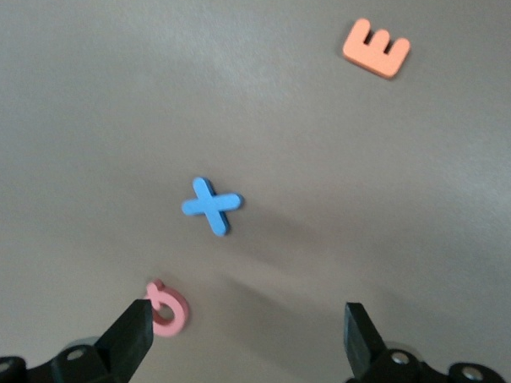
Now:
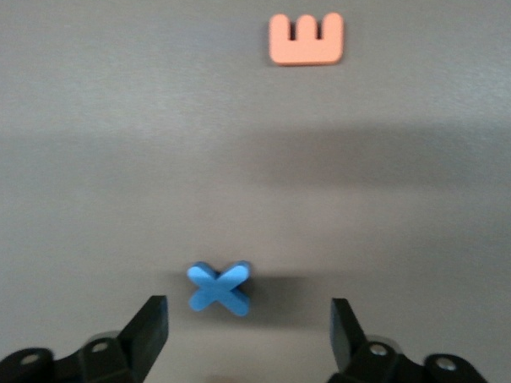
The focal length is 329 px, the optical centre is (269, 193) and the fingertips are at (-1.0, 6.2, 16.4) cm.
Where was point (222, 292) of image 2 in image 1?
[212, 208]
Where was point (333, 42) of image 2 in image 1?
[394, 61]
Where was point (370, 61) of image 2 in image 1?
[415, 89]
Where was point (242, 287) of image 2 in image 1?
[228, 213]
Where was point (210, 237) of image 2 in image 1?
[224, 162]
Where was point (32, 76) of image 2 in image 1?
out of view
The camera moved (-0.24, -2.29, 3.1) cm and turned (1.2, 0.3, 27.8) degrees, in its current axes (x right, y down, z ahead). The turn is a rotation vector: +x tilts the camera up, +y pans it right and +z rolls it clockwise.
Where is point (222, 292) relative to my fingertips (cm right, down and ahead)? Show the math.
Match in image 1: (212, 208)
Lens distortion: small
Corrected for the turn = (212, 208) rotated by (-1.2, -0.3, -27.8) degrees = (225, 240)
Shift in y = 240 - 292 = -52 px
Pixels from centre = 240 - 193 = 47 px
Depth = (focal length · move down - pixels from centre · move ahead) / shift = (329 · (-2.29) - 47 · 3.1) / (-52) = (-753.41 - 145.7) / (-52) = -899.11 / (-52) = 17.3 cm
Right of the camera = (x - centre x) · depth / focal length = (222 - 269) · 17.3 / 329 = -2.5 cm
Down from the camera = (y - centre y) · depth / focal length = (292 - 193) · 17.3 / 329 = 5.2 cm
From the fingertips = (right, down, depth) - fingertips = (-2.5, 5.2, 17.3) - (-1.0, 6.2, 16.4) = (-1.5, -1.0, 0.9) cm
Between the fingers? maybe
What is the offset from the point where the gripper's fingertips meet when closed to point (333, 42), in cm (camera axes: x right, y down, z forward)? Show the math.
Match in image 1: (394, 61)
Lens distortion: small
Corrected for the turn = (394, 61) rotated by (-1.2, -0.3, -27.8) degrees = (317, 27)
Shift in x = 317 - 333 = -16 px
Pixels from centre = 317 - 269 = 48 px
Depth = (focal length · move right - pixels from centre · move ahead) / shift = (329 · (-0.24) - 48 · 3.1) / (-16) = (-78.96 - 148.8) / (-16) = -227.76 / (-16) = 14.2 cm
Right of the camera = (x - centre x) · depth / focal length = (333 - 269) · 14.2 / 329 = 2.8 cm
Down from the camera = (y - centre y) · depth / focal length = (42 - 193) · 14.2 / 329 = -6.5 cm
From the fingertips = (right, down, depth) - fingertips = (2.8, -6.5, 14.2) - (-1.0, 6.2, 16.4) = (3.8, -12.7, -2.2) cm
Between the fingers? no
